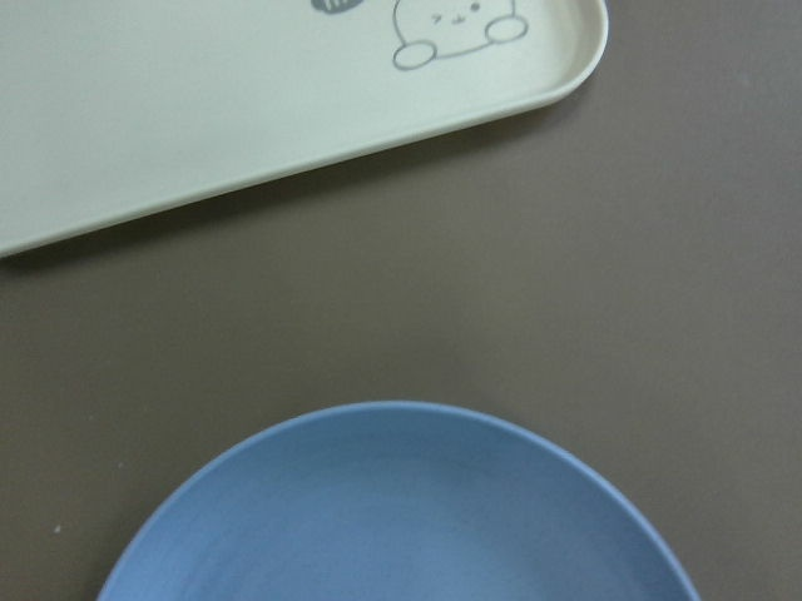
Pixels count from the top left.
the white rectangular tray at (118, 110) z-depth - 26 cm
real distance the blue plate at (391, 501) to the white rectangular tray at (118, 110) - 21 cm
